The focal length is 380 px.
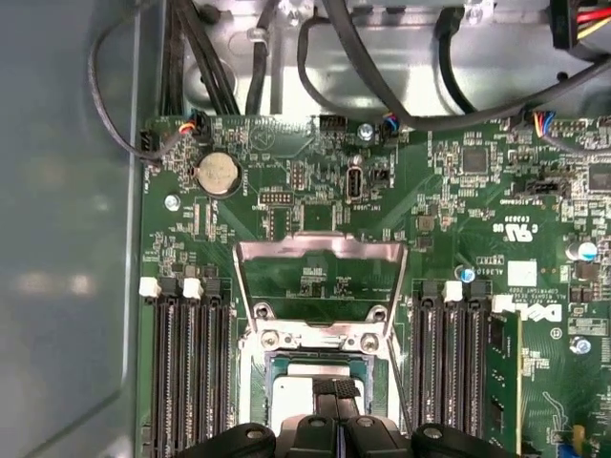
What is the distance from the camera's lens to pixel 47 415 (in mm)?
131

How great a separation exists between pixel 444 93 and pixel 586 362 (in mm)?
146

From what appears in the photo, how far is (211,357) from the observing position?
184mm

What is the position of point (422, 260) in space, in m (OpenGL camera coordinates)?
(0.056, -0.013, -0.179)

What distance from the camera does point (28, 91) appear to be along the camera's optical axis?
121 millimetres

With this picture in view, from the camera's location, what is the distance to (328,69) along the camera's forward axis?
199 millimetres

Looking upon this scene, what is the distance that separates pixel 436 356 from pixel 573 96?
0.480ft

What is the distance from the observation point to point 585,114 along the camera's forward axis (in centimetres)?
19.0

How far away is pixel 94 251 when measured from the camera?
0.517 feet

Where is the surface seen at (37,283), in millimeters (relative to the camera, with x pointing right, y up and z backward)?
(-90, -17, -127)

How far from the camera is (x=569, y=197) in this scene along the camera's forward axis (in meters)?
0.174

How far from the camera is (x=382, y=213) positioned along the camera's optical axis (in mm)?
181

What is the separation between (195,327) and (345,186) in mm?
99

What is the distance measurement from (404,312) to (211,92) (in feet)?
0.487

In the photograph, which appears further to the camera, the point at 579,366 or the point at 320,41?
the point at 320,41

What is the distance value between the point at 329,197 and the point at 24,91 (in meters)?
0.123

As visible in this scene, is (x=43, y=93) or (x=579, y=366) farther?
(x=579, y=366)

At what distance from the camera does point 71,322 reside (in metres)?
0.143

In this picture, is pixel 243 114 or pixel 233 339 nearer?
pixel 233 339

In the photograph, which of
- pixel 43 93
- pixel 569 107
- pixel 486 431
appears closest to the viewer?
pixel 43 93

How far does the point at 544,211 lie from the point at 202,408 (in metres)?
0.188

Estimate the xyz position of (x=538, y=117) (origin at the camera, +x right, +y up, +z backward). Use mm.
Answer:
(100, 50, -160)

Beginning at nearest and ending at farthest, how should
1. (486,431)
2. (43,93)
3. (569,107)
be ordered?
(43,93)
(486,431)
(569,107)
